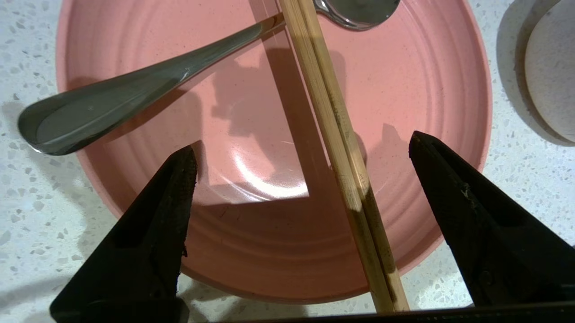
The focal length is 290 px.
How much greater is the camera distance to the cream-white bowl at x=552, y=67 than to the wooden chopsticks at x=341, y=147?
around 57 millimetres
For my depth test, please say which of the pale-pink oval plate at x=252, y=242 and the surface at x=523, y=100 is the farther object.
the surface at x=523, y=100
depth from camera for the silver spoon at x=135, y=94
around 112 millimetres
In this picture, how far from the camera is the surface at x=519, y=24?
around 199 millimetres
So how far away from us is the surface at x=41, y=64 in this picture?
around 133 millimetres
